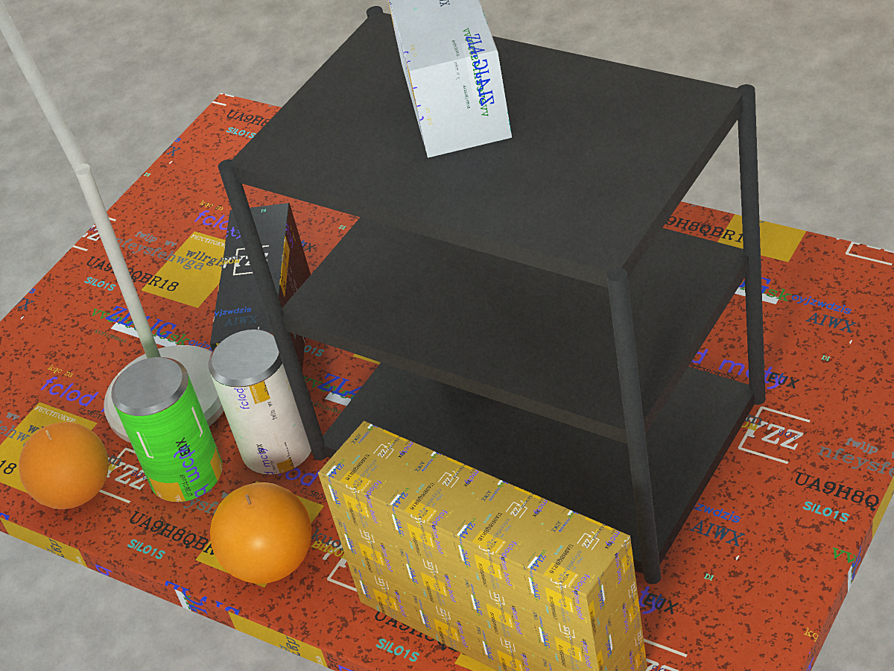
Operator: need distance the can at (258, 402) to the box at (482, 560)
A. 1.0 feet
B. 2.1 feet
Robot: A. 1.0 feet
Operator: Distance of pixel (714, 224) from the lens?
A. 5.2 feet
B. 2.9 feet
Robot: A. 5.2 feet
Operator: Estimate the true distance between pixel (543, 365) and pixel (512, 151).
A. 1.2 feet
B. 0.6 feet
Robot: B. 0.6 feet
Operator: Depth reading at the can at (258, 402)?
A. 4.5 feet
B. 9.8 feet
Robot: A. 4.5 feet
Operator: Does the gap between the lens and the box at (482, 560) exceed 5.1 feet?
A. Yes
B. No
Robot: B. No
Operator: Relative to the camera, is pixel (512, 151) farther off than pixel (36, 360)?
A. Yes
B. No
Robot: B. No
